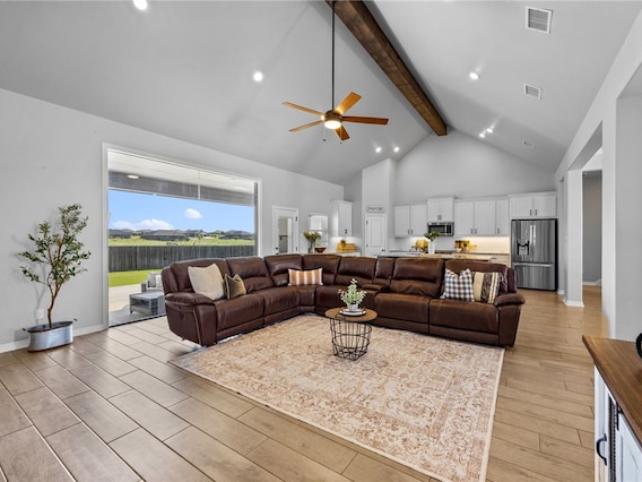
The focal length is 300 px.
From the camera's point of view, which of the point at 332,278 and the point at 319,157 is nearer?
the point at 332,278

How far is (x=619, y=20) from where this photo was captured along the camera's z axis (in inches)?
90.9

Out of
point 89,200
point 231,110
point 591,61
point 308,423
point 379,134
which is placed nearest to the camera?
point 308,423

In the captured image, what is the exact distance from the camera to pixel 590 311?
5103 millimetres

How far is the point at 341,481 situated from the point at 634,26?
3841 millimetres

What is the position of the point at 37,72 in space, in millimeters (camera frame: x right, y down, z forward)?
(-3230, -1920, 3608)

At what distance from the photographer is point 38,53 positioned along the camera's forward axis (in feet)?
11.3

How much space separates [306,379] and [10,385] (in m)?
2.66

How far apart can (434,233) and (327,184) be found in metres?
3.33

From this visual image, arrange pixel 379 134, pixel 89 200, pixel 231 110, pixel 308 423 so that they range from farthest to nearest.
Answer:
pixel 379 134 > pixel 231 110 > pixel 89 200 > pixel 308 423

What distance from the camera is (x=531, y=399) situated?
7.87 feet

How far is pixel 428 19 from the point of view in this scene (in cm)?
354

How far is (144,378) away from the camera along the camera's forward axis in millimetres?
2921

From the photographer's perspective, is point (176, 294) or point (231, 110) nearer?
point (176, 294)

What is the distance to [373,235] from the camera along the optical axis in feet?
29.2

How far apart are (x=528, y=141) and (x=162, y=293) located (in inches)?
301

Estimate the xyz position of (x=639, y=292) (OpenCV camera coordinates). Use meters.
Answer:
(2.83, 0.46, 2.57)

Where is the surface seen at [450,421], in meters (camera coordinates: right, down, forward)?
(0.93, 1.29, 2.14)

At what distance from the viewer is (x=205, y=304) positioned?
3582mm

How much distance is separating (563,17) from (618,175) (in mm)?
1477

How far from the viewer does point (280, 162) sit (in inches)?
280

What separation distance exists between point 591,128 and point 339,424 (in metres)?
4.41
